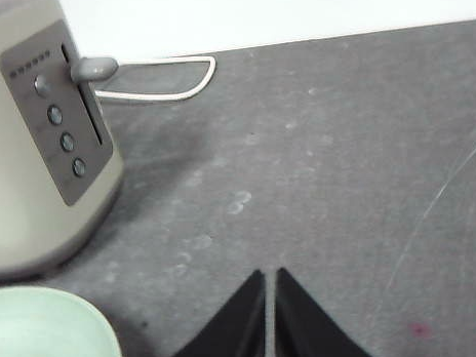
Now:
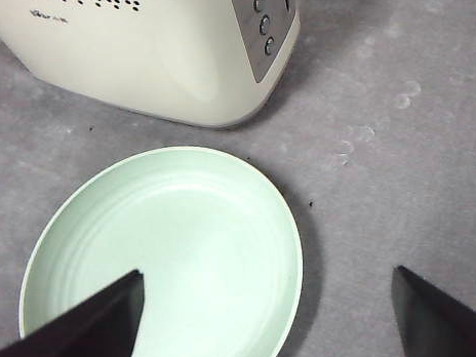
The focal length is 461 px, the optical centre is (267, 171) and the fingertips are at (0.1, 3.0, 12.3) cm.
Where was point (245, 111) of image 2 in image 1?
[57, 241]
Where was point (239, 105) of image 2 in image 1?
[47, 234]
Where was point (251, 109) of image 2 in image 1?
[65, 239]
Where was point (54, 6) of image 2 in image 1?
out of view
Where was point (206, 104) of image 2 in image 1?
[5, 243]
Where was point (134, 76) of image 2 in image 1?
out of view
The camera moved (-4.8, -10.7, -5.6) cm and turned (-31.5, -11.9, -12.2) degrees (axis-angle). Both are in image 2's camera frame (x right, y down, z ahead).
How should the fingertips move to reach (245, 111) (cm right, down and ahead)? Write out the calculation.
Same point in image 1: (57, 241)
Lens distortion: small
With the camera's turn undone = (57, 241) rotated by (31.5, 11.9, 12.2) degrees = (169, -57)
Disparity in y = -57 - 111 = -168 px
Pixels from centre = -57 - 171 = -228 px
Depth = (focal length * move down - pixels from centre * move ahead) / disparity = (461 * (-10.7) - (-228) * (-5.6)) / (-168) = (-4932.7 - 1276.8) / (-168) = -6209.5 / (-168) = 37.0 cm
Right of the camera = (x - centre x) * depth / focal length = (245 - 267) * 37.0 / 461 = -1.8 cm
Down from the camera = (y - centre y) * depth / focal length = (111 - 171) * 37.0 / 461 = -4.8 cm
Offset = (right, down, depth) - fingertips = (-1.8, -4.8, 37.0) - (0.1, 3.0, 12.3) = (-1.9, -7.8, 24.7) cm
Is that point where the fingertips would close? no
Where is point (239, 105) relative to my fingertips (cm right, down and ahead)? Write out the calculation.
Same point in image 1: (47, 234)
Lens distortion: small
With the camera's turn undone = (47, 234) rotated by (31.5, 11.9, 12.2) degrees = (160, -67)
Disparity in y = -67 - 105 = -172 px
Pixels from centre = -67 - 171 = -238 px
Depth = (focal length * move down - pixels from centre * move ahead) / disparity = (461 * (-10.7) - (-238) * (-5.6)) / (-172) = (-4932.7 - 1332.8) / (-172) = -6265.5 / (-172) = 36.4 cm
Right of the camera = (x - centre x) * depth / focal length = (239 - 267) * 36.4 / 461 = -2.2 cm
Down from the camera = (y - centre y) * depth / focal length = (105 - 171) * 36.4 / 461 = -5.2 cm
Offset = (right, down, depth) - fingertips = (-2.2, -5.2, 36.4) - (0.1, 3.0, 12.3) = (-2.3, -8.2, 24.1) cm
Is that point where the fingertips would close? no
